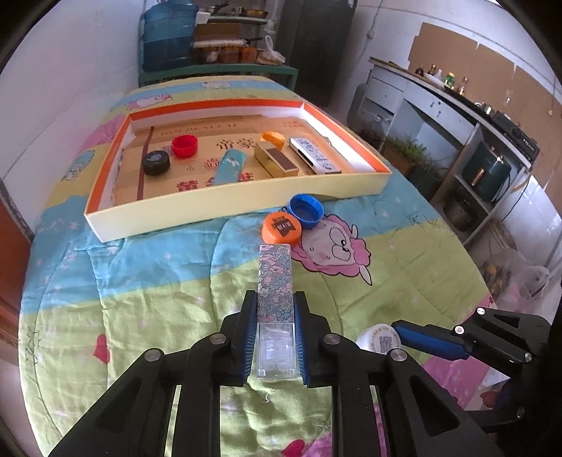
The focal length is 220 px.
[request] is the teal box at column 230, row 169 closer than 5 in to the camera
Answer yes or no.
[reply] no
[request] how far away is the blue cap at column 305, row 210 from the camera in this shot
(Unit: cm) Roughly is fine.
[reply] around 19 cm
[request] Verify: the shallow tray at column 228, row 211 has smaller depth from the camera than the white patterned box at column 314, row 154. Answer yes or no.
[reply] yes
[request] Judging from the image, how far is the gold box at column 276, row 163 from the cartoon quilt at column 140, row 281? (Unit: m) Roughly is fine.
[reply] around 0.16 m
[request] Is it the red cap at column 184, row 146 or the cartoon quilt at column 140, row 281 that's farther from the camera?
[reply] the red cap
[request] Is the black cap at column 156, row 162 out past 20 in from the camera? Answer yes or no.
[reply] no
